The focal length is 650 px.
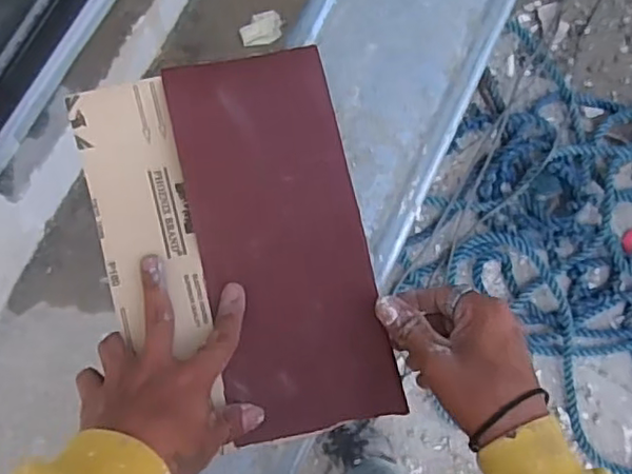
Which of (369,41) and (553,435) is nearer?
(553,435)

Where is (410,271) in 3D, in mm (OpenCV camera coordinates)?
(185, 67, 1267)

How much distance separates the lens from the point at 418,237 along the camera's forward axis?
1284mm

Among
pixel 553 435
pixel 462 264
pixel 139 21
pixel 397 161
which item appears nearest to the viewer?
pixel 553 435

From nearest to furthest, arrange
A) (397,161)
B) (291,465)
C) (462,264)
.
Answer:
1. (291,465)
2. (397,161)
3. (462,264)

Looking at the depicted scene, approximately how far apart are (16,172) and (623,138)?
3.868 feet

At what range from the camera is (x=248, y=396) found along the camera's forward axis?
0.441 m

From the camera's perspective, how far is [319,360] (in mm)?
439

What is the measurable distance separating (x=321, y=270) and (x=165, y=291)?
0.350ft

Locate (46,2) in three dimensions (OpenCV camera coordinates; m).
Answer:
(-0.426, -0.371, 1.024)

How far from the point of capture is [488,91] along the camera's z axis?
4.392ft

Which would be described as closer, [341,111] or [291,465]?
[291,465]

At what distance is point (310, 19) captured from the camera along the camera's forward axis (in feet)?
1.623

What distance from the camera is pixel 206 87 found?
1.492 feet

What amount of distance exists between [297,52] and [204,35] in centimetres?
93.9

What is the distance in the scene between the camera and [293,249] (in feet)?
1.468

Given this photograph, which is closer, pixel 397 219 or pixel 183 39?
pixel 397 219

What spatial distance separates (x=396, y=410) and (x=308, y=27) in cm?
28.9

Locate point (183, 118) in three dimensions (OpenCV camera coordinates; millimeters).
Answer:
(-93, -83, 454)

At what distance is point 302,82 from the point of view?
463 mm

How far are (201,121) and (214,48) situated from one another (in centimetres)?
94.8

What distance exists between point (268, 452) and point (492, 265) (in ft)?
3.084

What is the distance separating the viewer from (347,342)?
438mm
